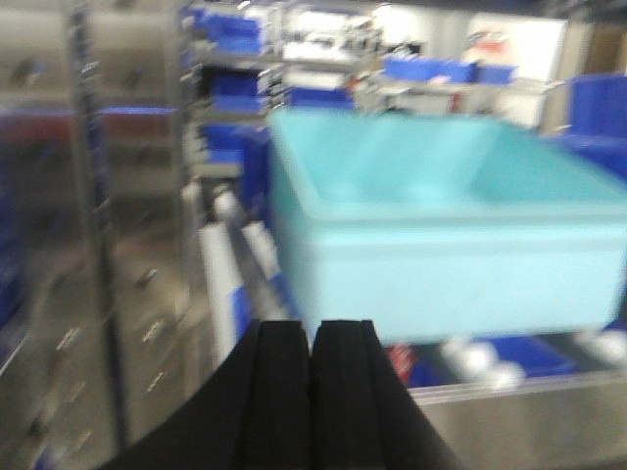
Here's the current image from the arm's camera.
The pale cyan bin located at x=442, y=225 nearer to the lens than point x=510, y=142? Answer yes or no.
Yes.
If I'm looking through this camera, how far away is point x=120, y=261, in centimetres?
35.3 centimetres.
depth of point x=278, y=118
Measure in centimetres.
59.1 centimetres.
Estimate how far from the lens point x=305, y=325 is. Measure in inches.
17.0 inches.
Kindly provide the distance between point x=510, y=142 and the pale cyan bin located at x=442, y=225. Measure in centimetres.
28.8 centimetres.
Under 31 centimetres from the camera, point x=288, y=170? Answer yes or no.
No.
